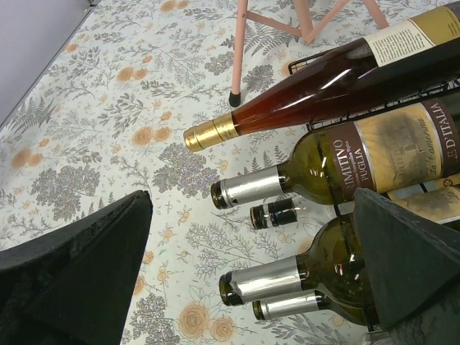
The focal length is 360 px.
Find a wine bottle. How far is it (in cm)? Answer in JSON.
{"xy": [433, 48], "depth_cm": 32.8}
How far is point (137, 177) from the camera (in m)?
0.590
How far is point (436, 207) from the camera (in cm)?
26.0
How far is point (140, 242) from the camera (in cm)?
13.5
